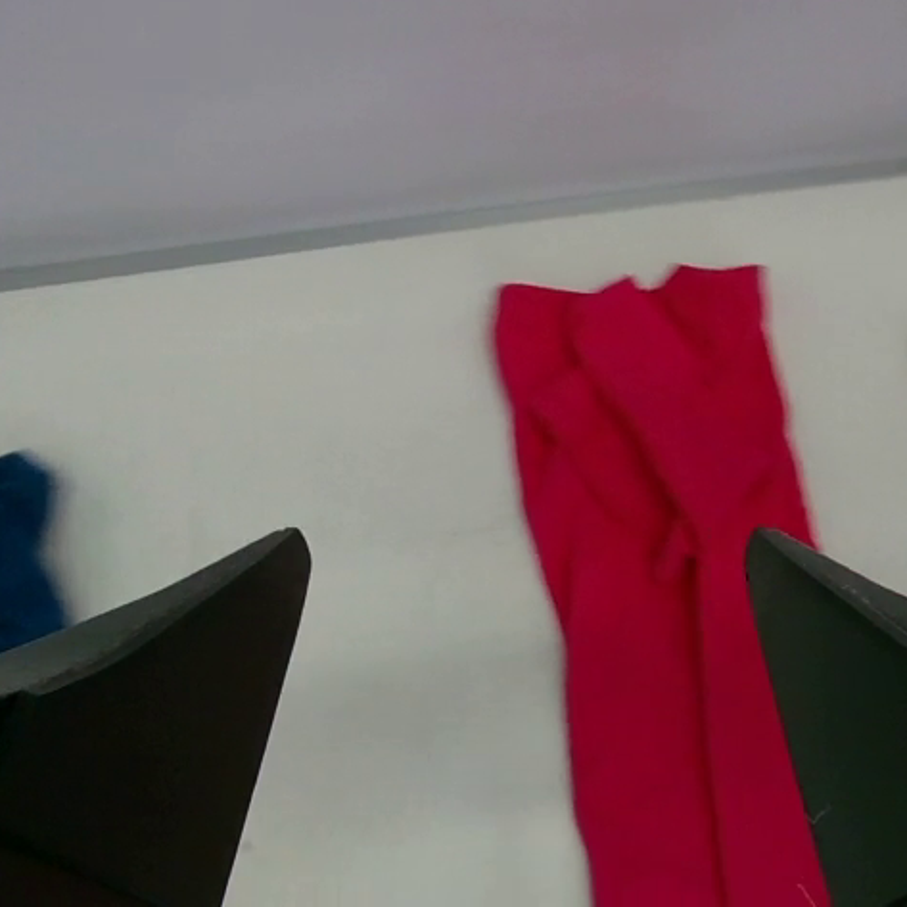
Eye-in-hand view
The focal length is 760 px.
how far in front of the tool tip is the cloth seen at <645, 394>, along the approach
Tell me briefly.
I'd say 277 millimeters.
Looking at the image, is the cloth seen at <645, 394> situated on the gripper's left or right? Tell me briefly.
right
